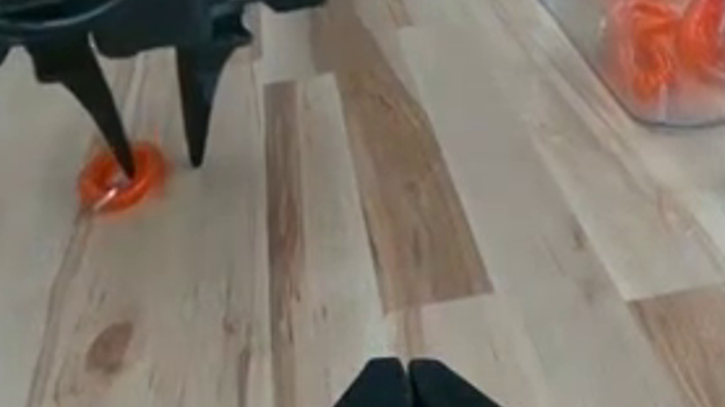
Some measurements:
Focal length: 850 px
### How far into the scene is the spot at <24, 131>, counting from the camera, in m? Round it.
0.54 metres, roughly.

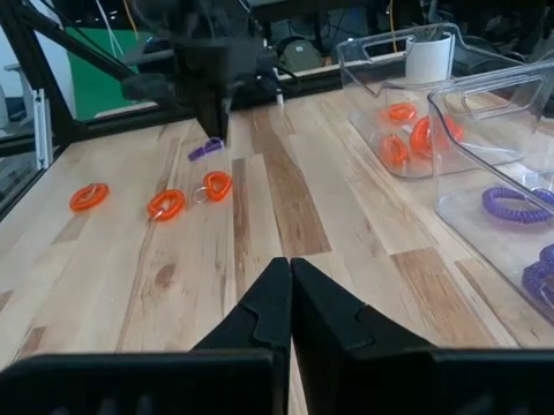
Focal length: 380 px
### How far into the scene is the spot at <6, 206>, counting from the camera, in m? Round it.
0.52 metres, roughly.

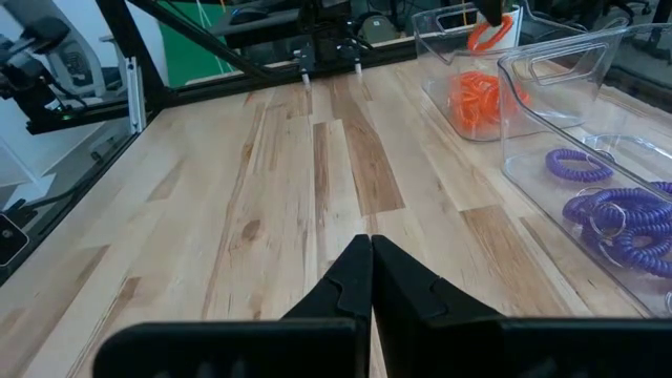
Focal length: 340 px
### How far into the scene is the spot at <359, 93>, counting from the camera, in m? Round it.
0.61 metres, roughly.

